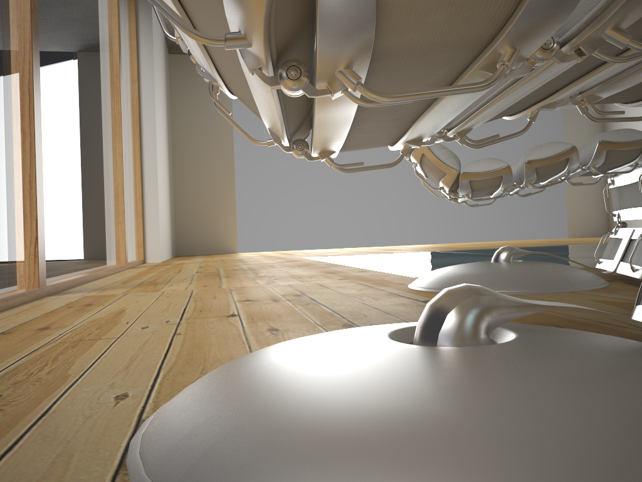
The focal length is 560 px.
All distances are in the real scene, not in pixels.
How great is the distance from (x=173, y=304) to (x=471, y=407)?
1.19m

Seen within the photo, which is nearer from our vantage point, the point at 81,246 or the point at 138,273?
the point at 81,246

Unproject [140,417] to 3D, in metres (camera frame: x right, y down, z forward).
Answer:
(-0.16, 0.18, 0.51)

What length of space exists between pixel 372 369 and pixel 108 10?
356 centimetres

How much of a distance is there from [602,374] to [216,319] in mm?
847

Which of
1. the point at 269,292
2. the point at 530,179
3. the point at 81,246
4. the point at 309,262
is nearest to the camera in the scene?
the point at 530,179

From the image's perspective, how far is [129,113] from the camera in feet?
13.7

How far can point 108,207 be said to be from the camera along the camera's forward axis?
3.15 m

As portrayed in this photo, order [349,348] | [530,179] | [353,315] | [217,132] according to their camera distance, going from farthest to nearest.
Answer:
[217,132] > [530,179] > [353,315] > [349,348]

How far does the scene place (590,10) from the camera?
1.05 ft

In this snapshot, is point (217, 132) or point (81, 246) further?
point (217, 132)

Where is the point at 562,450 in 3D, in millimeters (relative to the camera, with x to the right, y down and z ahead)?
(126, 118, 290)

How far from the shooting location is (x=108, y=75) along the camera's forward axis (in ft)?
10.9

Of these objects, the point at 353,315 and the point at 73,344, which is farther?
the point at 353,315

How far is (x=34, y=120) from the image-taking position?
5.84 feet

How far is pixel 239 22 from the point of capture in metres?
0.31

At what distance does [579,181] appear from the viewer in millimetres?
7794

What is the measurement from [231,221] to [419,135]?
6.36m

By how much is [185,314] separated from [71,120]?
1.51 metres

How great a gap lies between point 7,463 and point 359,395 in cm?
27

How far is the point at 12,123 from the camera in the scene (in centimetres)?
164

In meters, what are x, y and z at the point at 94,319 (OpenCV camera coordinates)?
(-0.49, 0.20, 1.19)

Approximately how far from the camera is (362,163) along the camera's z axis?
65 centimetres
